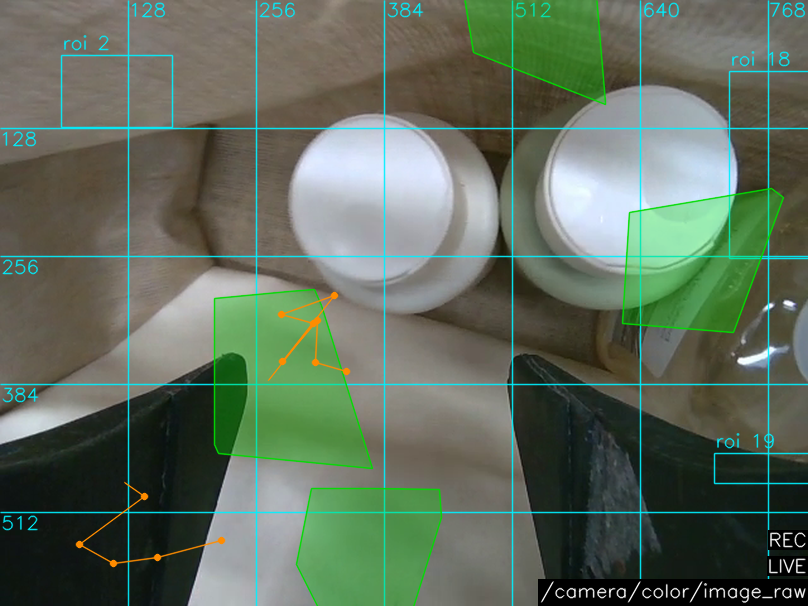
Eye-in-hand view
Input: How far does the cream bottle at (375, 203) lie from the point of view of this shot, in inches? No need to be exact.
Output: 5
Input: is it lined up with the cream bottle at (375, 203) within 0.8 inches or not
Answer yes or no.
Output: no
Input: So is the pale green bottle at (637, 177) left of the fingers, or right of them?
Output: right
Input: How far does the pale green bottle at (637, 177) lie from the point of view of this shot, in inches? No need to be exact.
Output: 5
